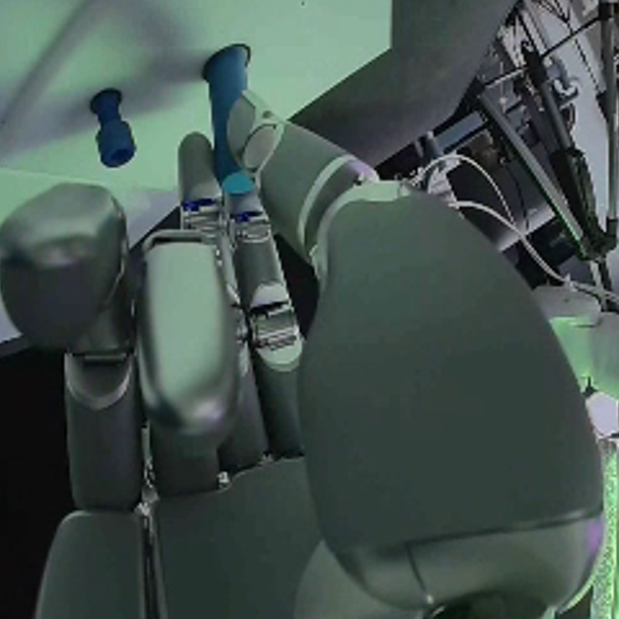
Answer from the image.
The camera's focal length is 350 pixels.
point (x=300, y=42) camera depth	6 inches
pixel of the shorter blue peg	(x=112, y=127)
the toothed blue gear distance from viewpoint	Can't see any toothed blue gear
